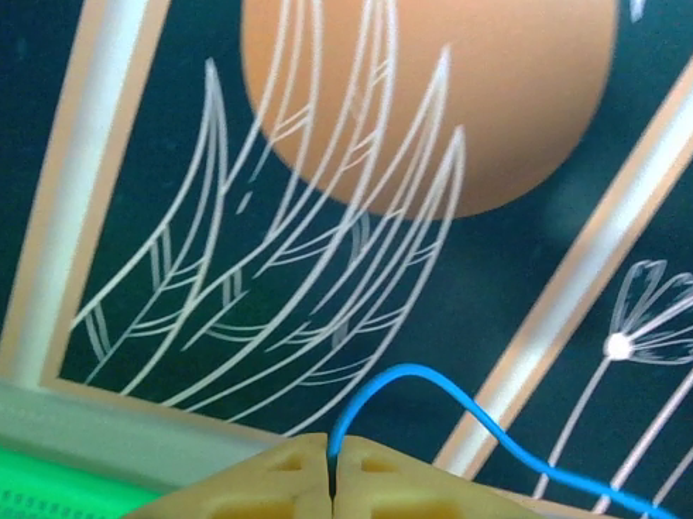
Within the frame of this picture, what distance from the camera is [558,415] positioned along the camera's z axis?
1.562ft

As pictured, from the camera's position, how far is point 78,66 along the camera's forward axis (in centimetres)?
30.6

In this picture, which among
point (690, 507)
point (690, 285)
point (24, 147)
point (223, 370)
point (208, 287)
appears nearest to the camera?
point (24, 147)

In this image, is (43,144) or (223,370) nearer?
(43,144)

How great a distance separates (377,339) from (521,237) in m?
0.126

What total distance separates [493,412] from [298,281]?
0.672 feet

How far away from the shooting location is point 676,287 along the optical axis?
0.439 m

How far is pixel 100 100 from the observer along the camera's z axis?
12.42 inches

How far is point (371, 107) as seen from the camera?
34.4cm

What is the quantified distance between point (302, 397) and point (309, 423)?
2.7 cm

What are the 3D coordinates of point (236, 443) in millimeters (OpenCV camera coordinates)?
(-87, 145, 434)

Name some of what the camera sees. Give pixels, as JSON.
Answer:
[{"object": "thin blue cable", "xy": [474, 408]}]

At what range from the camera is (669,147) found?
1.274 ft

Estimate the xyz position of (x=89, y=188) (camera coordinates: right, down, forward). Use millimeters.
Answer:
(-158, -44, 335)

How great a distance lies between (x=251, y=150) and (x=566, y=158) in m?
0.208

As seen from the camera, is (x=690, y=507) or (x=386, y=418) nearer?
(x=386, y=418)

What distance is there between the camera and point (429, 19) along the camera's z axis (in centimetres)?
32.8

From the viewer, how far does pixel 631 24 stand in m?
0.349
